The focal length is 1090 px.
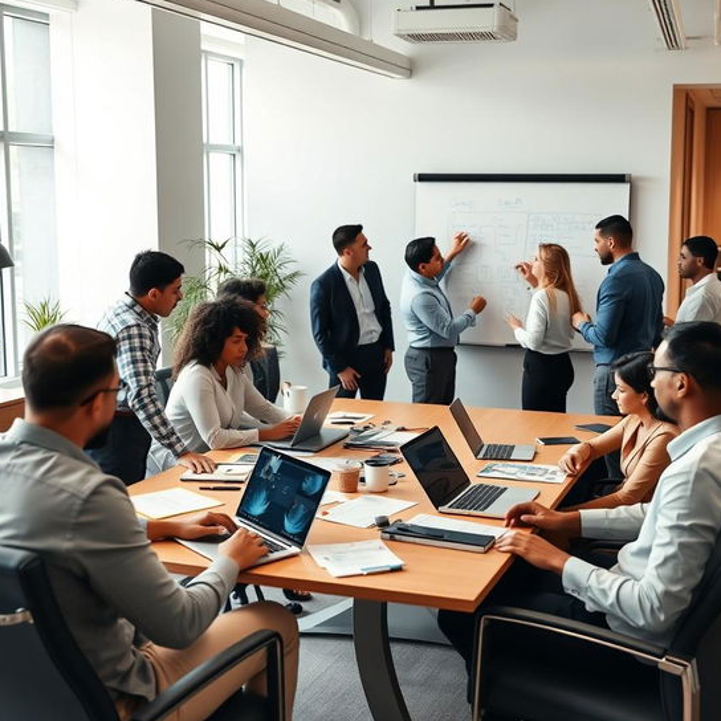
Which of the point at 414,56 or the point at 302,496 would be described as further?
the point at 414,56

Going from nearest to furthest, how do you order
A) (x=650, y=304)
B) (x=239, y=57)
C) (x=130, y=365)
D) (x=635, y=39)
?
(x=130, y=365)
(x=650, y=304)
(x=635, y=39)
(x=239, y=57)

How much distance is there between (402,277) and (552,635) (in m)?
5.26

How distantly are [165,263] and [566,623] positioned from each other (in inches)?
99.9

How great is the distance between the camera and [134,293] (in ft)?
14.7

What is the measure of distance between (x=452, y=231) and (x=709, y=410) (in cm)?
505

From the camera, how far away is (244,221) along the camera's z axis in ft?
31.2

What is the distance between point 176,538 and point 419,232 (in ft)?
16.1

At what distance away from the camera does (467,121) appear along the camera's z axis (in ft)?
24.7

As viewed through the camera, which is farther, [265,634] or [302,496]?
[302,496]

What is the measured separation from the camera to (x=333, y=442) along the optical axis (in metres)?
4.35

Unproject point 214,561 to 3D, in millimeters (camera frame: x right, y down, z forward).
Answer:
(-368, 505, 2758)

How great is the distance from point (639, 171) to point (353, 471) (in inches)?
170

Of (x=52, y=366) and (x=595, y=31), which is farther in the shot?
(x=595, y=31)

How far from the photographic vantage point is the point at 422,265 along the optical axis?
6677mm

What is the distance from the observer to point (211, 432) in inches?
166

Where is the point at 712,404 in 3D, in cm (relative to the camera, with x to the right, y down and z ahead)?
(85, 11, 263)

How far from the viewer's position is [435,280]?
692 centimetres

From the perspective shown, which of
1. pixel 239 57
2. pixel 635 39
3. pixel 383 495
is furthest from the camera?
pixel 239 57

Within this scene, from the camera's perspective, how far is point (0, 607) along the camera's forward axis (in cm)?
198

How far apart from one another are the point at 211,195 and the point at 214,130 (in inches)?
21.3

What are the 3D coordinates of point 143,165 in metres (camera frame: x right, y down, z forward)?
(-1.35, -1.22, 6.82)

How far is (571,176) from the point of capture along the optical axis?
723 centimetres
